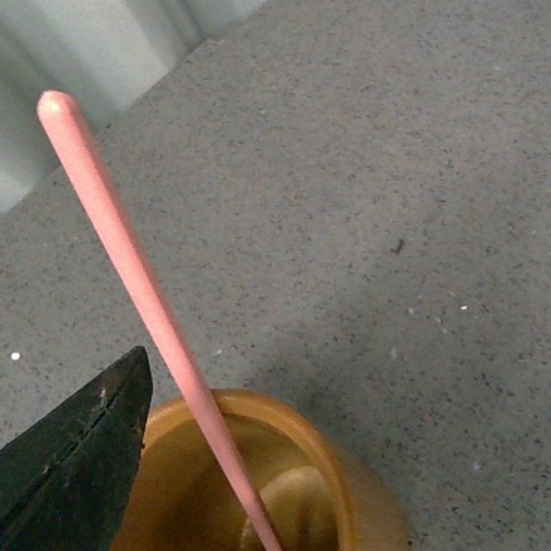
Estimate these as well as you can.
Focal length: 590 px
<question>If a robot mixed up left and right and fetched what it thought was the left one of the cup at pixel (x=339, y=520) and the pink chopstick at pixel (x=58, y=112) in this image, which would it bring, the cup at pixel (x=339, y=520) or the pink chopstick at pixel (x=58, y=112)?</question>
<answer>The cup.</answer>
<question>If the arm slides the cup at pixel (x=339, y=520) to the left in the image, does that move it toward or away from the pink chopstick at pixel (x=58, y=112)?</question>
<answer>Toward.</answer>
